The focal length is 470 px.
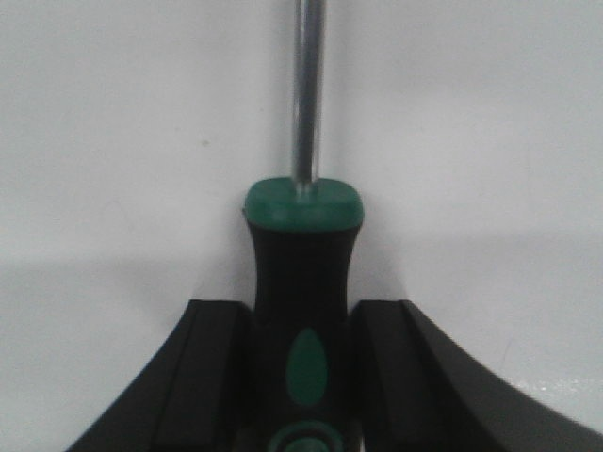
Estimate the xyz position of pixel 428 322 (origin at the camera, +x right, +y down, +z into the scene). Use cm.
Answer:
(2.9, 2.5, 10.6)

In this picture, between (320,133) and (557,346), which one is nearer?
(320,133)

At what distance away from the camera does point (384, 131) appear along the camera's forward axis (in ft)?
0.363

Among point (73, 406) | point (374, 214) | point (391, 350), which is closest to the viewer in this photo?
point (391, 350)

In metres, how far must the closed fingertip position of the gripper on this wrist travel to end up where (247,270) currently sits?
0.021

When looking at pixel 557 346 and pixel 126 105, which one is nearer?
pixel 126 105

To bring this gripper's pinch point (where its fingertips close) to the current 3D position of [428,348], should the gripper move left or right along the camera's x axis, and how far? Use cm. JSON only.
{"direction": "right", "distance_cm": 2.5}

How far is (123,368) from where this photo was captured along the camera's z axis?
133 millimetres

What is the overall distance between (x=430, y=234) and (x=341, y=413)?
0.049 m

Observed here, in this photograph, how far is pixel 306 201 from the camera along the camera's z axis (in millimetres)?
103

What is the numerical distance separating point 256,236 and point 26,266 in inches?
2.51

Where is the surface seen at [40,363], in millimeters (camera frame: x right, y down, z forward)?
(-74, 43, 133)

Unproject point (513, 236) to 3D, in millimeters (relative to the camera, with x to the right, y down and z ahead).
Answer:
(54, 6, 119)

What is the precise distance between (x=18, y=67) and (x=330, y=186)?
0.075 meters

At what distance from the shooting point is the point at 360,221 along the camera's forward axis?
0.109 meters

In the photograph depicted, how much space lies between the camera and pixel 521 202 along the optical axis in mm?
116

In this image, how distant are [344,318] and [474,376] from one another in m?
0.034

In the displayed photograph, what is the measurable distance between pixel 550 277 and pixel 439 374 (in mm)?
55

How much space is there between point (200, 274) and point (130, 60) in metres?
0.054

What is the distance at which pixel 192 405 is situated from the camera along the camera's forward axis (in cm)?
8.7

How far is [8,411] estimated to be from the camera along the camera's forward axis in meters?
0.140

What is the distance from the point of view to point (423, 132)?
0.111 m

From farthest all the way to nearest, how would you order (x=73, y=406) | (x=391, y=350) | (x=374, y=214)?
(x=73, y=406)
(x=374, y=214)
(x=391, y=350)

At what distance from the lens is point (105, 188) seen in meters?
0.115

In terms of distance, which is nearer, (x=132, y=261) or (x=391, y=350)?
(x=391, y=350)

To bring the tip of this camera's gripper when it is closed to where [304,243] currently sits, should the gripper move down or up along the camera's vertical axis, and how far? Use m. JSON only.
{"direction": "up", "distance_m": 0.023}

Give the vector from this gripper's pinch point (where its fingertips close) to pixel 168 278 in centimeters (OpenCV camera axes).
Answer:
(-3.5, -1.3, 0.3)
